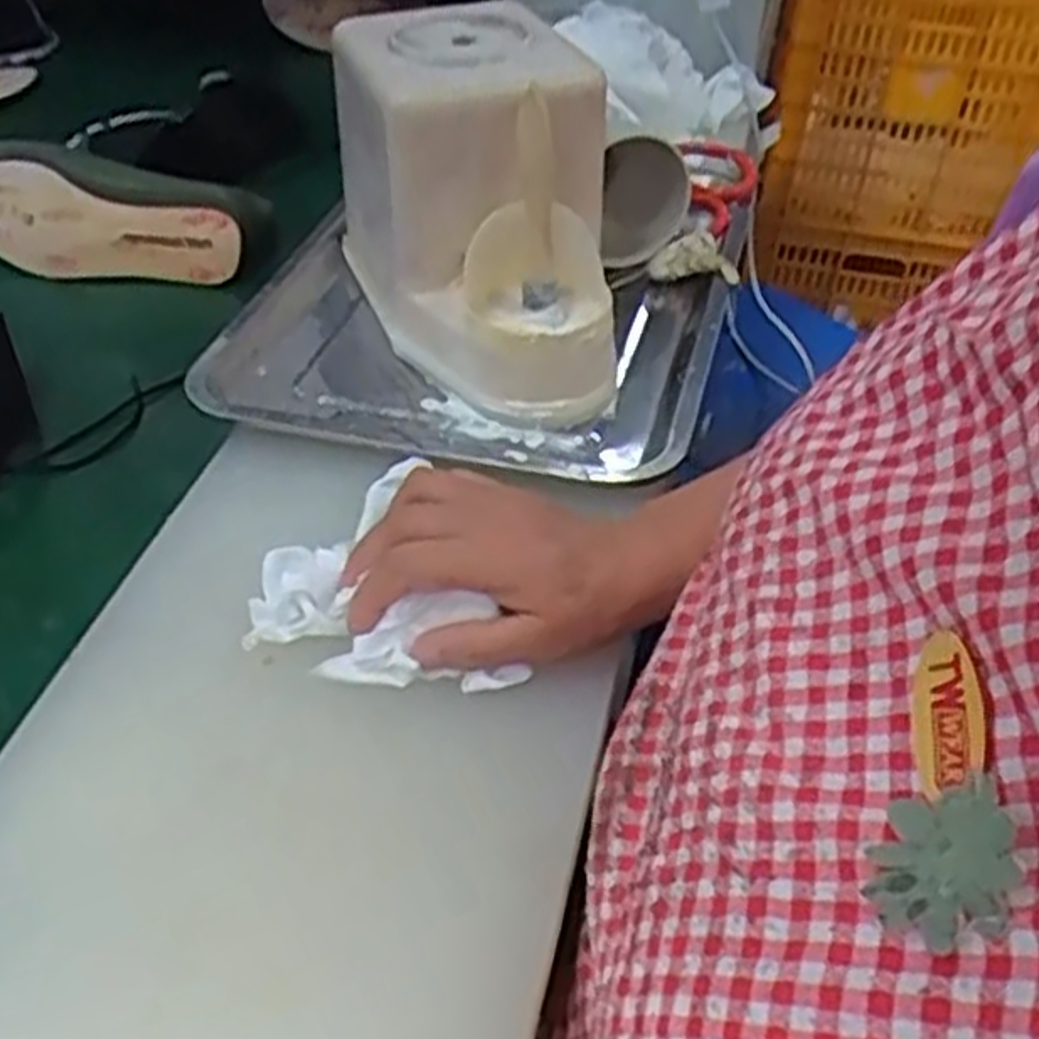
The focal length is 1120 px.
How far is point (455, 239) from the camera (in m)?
0.582
